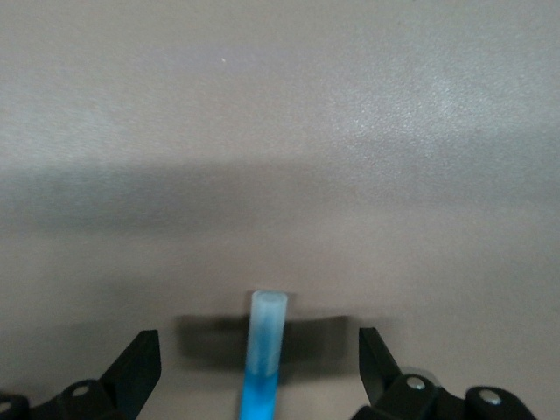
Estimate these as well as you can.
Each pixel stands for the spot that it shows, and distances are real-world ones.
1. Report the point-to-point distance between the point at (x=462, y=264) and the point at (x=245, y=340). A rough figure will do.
105 millimeters
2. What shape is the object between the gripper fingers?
It is long and thin, like a narrow cylinder.
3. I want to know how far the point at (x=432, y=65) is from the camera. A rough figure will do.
138 millimeters
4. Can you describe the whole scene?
Two black gripper fingers with visible screws reach in from the lower corners, and a slim blue object with a lighter tip sits between them. Behind them is a plain, slightly shiny grey-beige surface with a dark shadow near the object and a broad, softer band of shade farther up.
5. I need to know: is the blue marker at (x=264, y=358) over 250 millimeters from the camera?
No
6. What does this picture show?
A blue stick-like object with a paler, translucent-looking end stands out against a plain greyish surface between two black gripper fingers.
